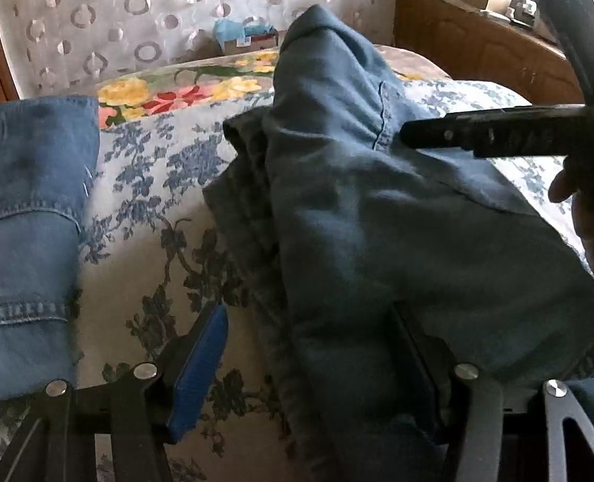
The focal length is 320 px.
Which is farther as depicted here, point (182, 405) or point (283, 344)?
point (283, 344)

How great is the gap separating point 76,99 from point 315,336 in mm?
302

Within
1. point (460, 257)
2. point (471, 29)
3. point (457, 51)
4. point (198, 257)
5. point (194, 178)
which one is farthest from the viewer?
point (457, 51)

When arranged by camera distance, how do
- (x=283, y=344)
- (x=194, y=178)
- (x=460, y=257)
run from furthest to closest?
(x=194, y=178) > (x=283, y=344) > (x=460, y=257)

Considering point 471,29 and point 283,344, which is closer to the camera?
point 283,344

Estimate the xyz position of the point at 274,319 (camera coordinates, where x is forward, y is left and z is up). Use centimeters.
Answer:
(16.0, 1.2, -4.0)

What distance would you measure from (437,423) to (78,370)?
0.178m

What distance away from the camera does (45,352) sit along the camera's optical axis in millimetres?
126

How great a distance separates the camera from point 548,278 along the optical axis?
11.3 centimetres

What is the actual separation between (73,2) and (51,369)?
1967 millimetres

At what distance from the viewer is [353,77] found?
15.3 centimetres

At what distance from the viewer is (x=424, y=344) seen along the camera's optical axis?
8.7 centimetres

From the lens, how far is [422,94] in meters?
0.334

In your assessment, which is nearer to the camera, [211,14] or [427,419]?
[427,419]

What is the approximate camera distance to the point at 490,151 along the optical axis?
124 millimetres

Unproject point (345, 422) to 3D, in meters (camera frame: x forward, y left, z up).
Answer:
(0.102, -0.017, -0.065)

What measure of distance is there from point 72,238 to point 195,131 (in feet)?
0.497

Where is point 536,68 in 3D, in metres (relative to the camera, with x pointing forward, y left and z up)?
(0.991, -1.050, 0.754)

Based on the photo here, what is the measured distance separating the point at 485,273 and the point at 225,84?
3.297 feet

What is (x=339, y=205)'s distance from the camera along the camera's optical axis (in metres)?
0.135

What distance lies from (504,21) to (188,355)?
6.128 ft

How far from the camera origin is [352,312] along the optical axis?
0.117 metres

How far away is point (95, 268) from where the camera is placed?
0.612 ft
